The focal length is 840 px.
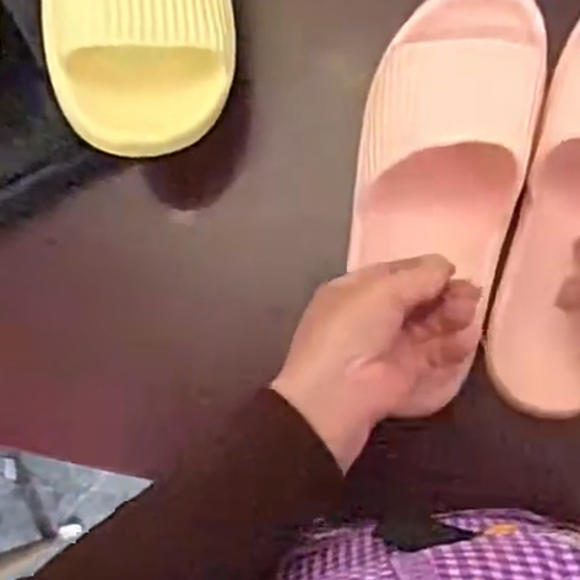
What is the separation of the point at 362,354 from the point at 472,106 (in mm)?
173

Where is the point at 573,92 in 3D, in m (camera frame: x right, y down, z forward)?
(0.172, -0.117, 0.512)

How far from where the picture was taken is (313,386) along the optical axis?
0.409 m

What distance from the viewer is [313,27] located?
2.006ft

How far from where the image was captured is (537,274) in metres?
0.501

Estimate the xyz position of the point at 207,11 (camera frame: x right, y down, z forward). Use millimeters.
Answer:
(-46, -158, 507)

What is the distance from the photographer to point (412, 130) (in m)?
0.506

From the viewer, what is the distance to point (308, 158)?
2.149 ft

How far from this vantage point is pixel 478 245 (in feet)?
1.648

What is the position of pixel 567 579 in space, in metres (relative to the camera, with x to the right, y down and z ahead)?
(0.094, 0.098, 0.271)

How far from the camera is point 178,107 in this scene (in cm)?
51.4

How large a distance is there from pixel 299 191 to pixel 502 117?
207 mm

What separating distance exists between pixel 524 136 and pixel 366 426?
0.198 metres

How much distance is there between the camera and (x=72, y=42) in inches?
18.80

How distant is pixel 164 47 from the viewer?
49.9 centimetres

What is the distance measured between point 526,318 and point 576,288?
0.132ft
